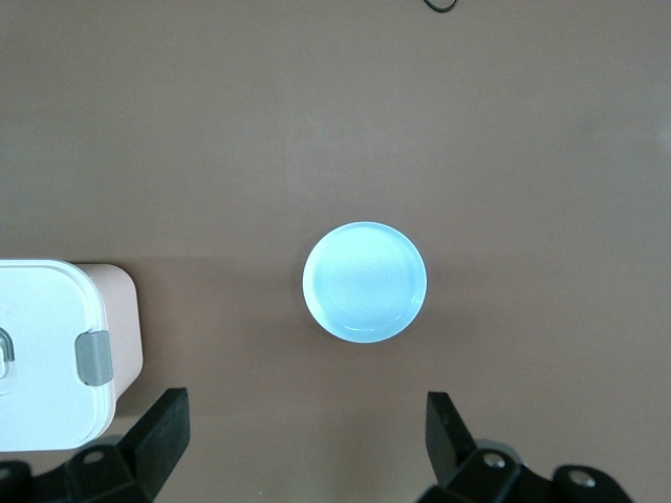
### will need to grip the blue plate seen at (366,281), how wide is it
Looks like 18.5 cm.

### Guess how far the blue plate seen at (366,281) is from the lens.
61.5 cm, roughly.

